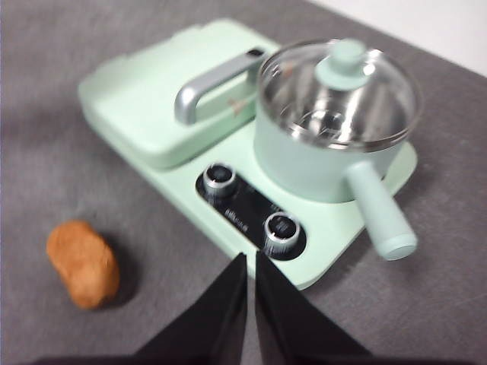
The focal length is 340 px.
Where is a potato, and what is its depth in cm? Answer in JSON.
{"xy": [82, 263], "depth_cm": 31.5}
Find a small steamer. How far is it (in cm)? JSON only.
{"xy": [326, 145], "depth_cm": 29.6}
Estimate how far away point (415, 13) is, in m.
0.640
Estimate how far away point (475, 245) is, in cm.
40.1
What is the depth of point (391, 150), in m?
0.312
